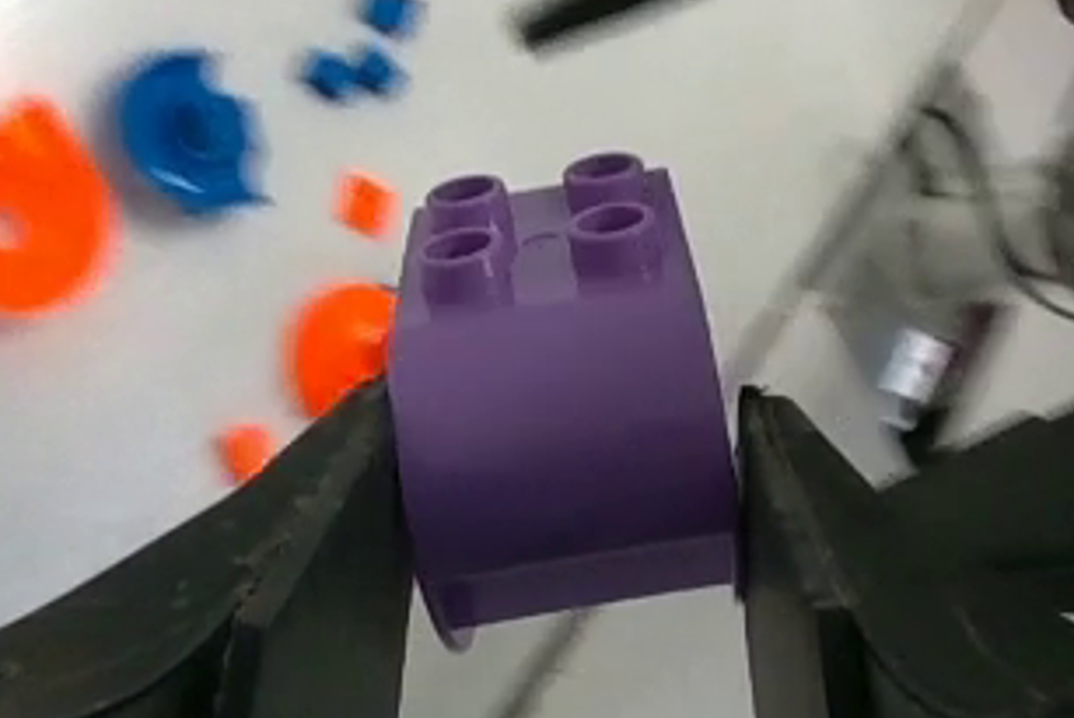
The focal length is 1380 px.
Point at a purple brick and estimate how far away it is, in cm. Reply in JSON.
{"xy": [550, 373], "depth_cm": 13.6}
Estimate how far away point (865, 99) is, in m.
0.684
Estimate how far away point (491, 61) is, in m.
0.493
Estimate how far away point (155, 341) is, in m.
0.381
